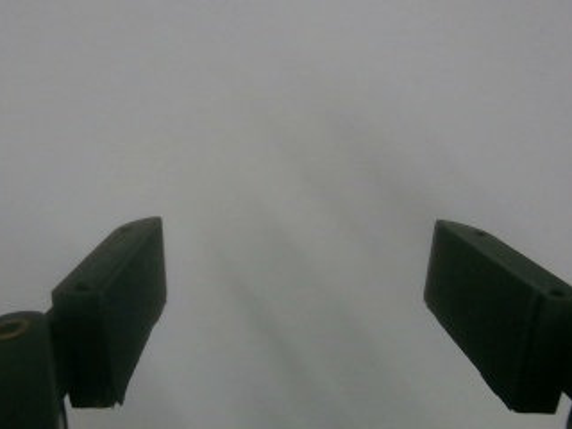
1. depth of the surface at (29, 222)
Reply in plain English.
Its depth is about 0.179 m.
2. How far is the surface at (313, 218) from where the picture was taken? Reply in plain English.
It's roughly 0.203 m from the lens.
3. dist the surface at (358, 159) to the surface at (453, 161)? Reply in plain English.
It comes to 0.056 m.
